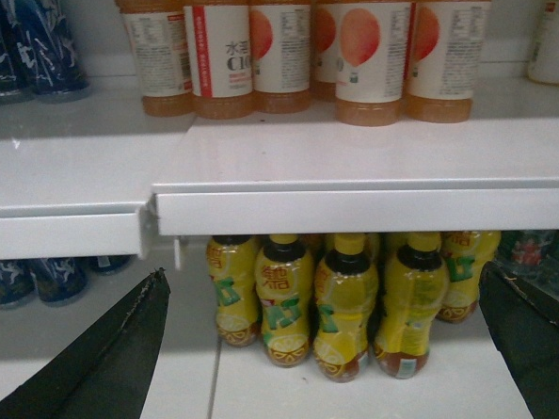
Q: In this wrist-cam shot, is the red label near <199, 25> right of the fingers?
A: no
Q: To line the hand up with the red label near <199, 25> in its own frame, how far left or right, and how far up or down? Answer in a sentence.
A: Aligning the claw with the red label near <199, 25> in the gripper frame takes 89 mm to the left and 34 mm up.
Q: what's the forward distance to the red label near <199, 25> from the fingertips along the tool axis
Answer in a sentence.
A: For the fingertips to be even with the red label near <199, 25>, the arm must advance 311 mm.
